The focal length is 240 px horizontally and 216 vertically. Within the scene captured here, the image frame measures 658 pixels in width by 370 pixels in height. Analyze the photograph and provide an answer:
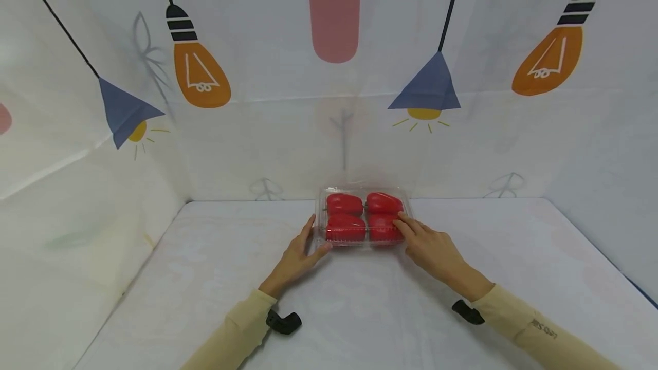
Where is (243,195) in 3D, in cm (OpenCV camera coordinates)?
(-23.5, 3.0, 64.7)

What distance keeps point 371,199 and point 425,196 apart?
6.50 inches

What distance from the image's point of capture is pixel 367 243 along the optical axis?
528mm

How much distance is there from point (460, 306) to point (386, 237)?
182 millimetres

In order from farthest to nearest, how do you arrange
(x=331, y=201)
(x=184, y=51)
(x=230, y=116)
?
1. (x=331, y=201)
2. (x=230, y=116)
3. (x=184, y=51)

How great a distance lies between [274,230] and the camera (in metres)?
0.592

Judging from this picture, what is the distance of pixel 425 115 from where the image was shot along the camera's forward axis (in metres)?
0.480

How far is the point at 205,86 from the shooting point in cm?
43.2

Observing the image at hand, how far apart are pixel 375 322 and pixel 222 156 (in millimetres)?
501

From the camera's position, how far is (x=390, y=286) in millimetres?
465

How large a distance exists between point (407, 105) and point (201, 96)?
0.397 meters

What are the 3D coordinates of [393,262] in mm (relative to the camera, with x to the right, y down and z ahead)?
(138, 182, 506)

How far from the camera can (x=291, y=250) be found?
1.563 feet

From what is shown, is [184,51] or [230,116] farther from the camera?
[230,116]

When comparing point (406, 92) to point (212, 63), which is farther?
point (406, 92)

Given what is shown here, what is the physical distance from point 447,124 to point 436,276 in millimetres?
337

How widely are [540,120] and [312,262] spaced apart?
579 millimetres

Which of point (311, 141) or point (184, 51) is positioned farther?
point (311, 141)

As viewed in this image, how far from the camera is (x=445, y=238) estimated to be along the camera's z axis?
1.358ft

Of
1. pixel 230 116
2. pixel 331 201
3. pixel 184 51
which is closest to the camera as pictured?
pixel 184 51

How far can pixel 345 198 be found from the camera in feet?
1.876

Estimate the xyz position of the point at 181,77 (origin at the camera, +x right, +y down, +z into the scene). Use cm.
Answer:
(-26.9, -22.1, 42.9)

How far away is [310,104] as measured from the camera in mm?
465
